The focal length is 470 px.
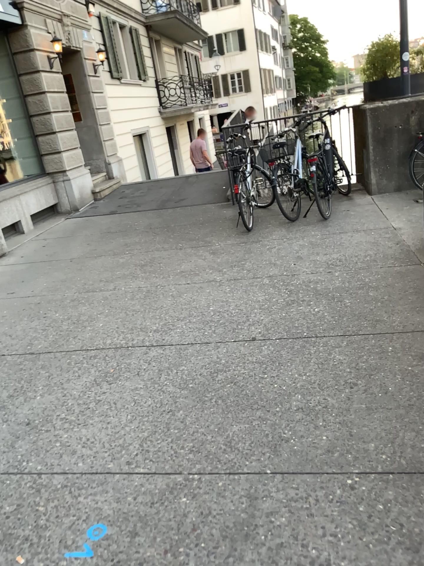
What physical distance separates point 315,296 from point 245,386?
121 cm

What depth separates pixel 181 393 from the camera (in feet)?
8.27

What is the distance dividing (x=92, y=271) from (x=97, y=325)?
1.39 metres

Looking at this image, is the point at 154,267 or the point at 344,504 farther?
the point at 154,267

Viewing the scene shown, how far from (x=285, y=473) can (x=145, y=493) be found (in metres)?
0.57

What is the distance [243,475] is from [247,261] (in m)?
2.73

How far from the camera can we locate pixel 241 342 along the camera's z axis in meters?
2.96

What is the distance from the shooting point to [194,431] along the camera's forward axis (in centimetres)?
221

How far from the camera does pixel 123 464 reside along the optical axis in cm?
206

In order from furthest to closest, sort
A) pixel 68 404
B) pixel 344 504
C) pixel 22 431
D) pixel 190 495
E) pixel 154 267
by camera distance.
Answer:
pixel 154 267
pixel 68 404
pixel 22 431
pixel 190 495
pixel 344 504

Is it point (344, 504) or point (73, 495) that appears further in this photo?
point (73, 495)

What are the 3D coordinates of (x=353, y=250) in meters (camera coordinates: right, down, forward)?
(1.28, -0.29, 4.29)

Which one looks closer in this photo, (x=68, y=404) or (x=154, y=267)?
(x=68, y=404)

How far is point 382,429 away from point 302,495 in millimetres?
515

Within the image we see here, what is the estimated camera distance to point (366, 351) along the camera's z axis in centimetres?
265

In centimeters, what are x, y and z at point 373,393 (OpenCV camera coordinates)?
(78, 55, 229)

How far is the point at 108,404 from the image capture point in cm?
251

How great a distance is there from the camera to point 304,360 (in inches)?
105

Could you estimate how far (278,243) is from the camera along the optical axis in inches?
191

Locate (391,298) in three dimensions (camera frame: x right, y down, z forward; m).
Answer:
(1.22, 0.12, 3.23)

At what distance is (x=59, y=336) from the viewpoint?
3.45 m

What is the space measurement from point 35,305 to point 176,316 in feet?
4.80

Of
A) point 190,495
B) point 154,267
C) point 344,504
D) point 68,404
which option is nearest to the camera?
point 344,504
